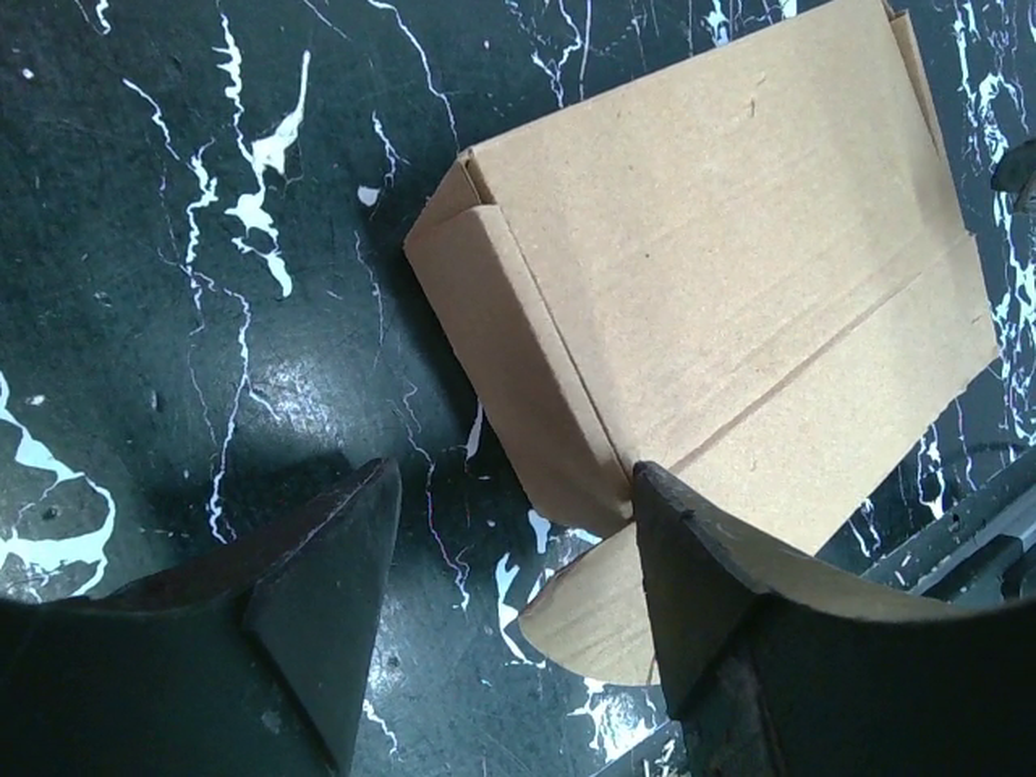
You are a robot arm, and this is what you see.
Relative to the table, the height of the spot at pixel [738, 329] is 0.053 m.
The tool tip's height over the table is 0.039 m.
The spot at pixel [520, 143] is 0.050 m above the table.
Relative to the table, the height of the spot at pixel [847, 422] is 0.055 m.
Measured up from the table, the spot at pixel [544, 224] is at 0.050 m.
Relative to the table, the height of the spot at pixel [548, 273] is 0.051 m.
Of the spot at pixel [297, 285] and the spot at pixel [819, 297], the spot at pixel [297, 285] is lower.
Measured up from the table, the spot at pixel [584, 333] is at 0.051 m.
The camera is 0.170 m above the table.
